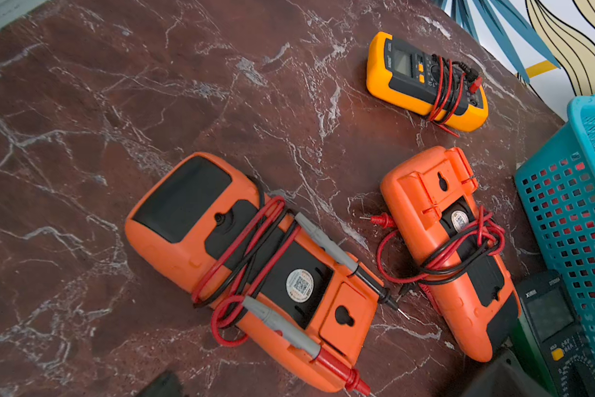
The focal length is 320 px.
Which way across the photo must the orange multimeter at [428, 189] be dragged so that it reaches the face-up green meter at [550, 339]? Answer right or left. right
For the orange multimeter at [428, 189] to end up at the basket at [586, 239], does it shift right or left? right
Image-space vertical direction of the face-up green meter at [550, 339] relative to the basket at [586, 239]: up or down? down
